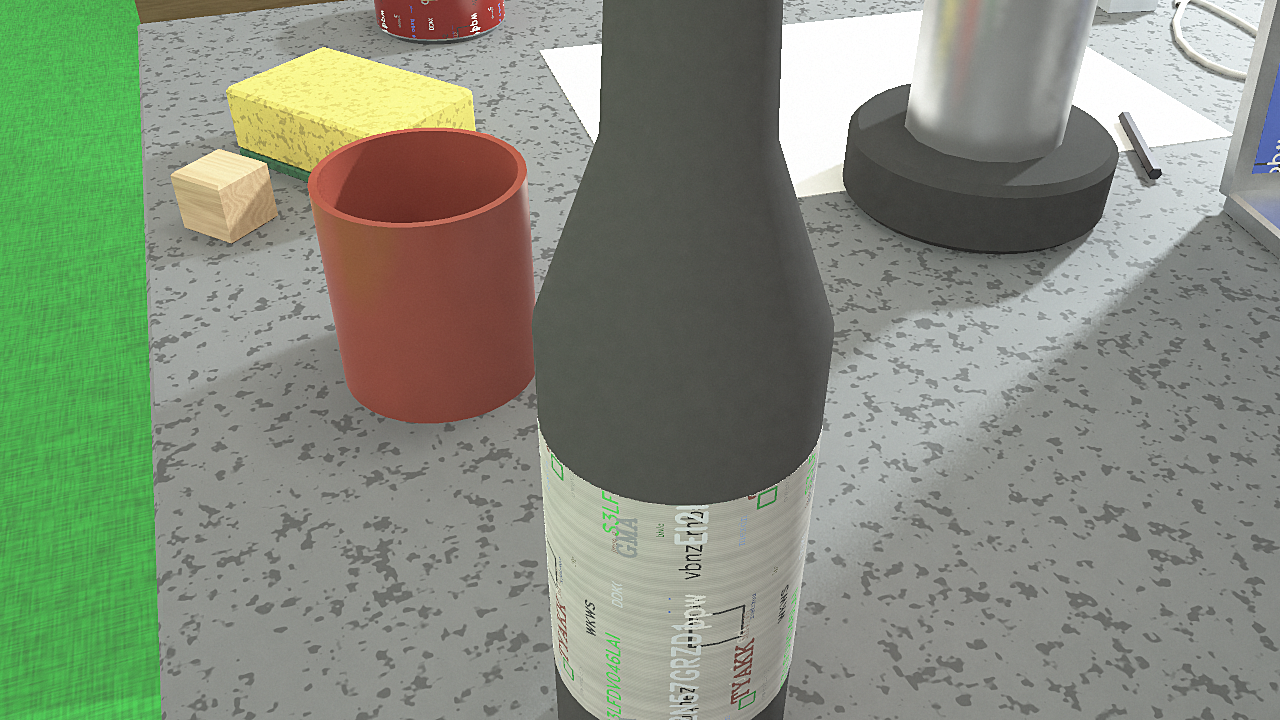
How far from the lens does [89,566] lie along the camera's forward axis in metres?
1.559

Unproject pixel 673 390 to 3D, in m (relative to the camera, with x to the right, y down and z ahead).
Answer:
(0.006, 0.005, 0.194)

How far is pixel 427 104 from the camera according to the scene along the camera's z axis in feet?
1.772

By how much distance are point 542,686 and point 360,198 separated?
201mm

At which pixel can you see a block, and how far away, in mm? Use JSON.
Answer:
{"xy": [224, 195], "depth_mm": 495}

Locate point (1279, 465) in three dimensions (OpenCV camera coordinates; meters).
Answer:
(0.226, 0.037, 0.390)

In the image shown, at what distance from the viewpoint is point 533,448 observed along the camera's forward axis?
396mm

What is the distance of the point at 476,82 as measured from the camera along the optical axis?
0.662m

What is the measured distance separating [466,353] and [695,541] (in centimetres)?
19.5

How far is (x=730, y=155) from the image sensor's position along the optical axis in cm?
18.2

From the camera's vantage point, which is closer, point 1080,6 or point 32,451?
point 1080,6

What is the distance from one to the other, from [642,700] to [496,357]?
18.1 cm

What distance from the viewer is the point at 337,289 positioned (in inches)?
15.21

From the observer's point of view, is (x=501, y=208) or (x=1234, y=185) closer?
(x=501, y=208)

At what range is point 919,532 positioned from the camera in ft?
1.190

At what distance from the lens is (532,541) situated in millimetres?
359

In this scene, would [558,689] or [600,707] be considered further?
[558,689]

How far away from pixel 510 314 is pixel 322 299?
0.117 metres
